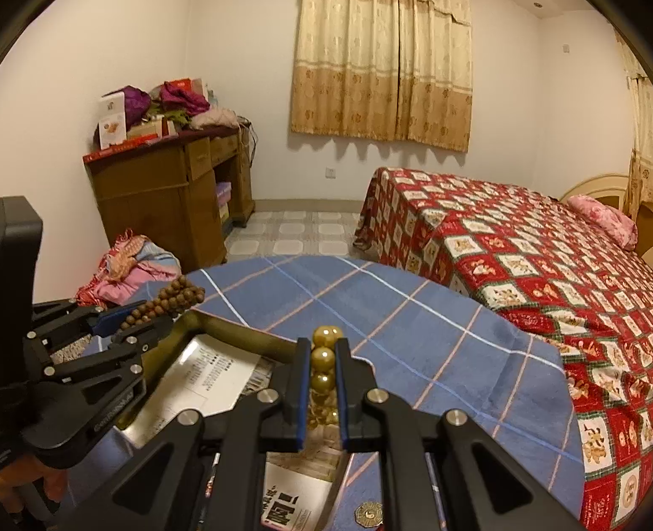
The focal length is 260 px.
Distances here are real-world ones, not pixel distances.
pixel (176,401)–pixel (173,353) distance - 0.05 m.
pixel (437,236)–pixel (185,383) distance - 0.61 m.
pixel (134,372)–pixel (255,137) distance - 2.15 m.
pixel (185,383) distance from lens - 0.21 m.
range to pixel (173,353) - 0.23 m.
